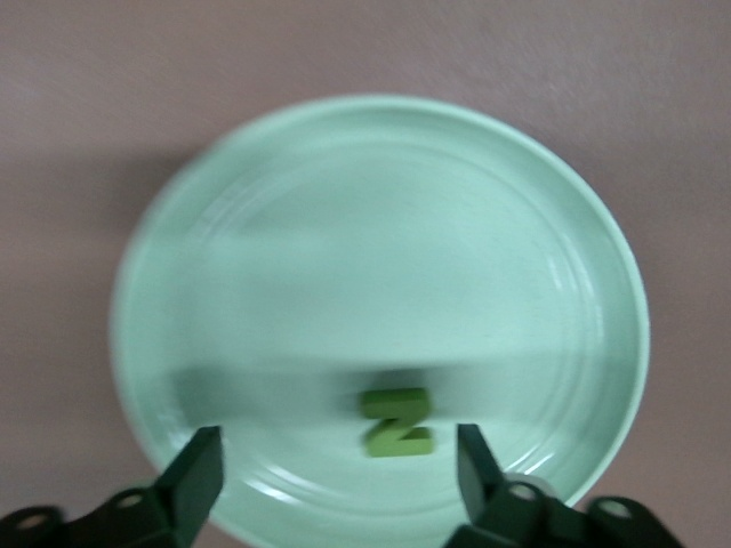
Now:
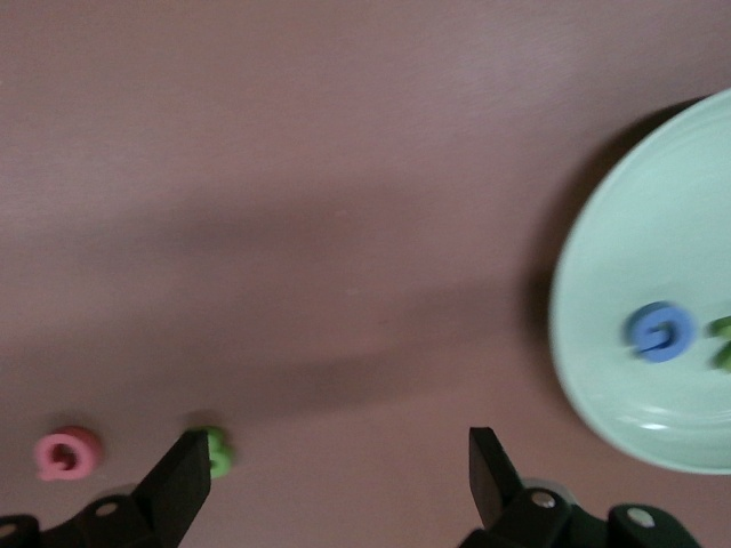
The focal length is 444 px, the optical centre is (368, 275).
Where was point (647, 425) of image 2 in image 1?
[269, 499]
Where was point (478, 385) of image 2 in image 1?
[87, 410]
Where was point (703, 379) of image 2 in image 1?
[349, 458]
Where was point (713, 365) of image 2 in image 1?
[362, 442]
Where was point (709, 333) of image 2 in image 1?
[361, 404]
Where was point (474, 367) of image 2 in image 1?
[81, 388]
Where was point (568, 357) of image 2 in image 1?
[149, 403]
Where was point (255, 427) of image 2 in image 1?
out of view
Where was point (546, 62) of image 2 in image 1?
[155, 22]
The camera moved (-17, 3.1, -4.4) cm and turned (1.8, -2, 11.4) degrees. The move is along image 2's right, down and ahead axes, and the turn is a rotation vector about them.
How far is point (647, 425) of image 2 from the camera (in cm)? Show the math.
In image 1: (269, 499)
Lens distortion: small
With the camera's turn undone = (269, 499) rotated by (-1.8, 2, -11.4) degrees = (332, 529)
Shift in x = 332 - 647 = -315 px
Pixels from centre = 332 - 368 = -36 px
Depth = (focal length × move right - pixels from centre × move ahead) / shift = (444 × (-17) - (-36) × (-4.4)) / (-315) = (-7548 - 158.4) / (-315) = -7706.4 / (-315) = 24.5 cm
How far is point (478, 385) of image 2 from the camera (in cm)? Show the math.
In image 1: (87, 410)
Lens distortion: small
With the camera's turn undone = (87, 410) rotated by (-1.8, 2, -11.4) degrees = (138, 474)
Shift in x = 138 - 478 = -340 px
Pixels from centre = 138 - 368 = -230 px
Depth = (focal length × move right - pixels from centre × move ahead) / shift = (444 × (-17) - (-230) × (-4.4)) / (-340) = (-7548 - 1012) / (-340) = -8560 / (-340) = 25.2 cm
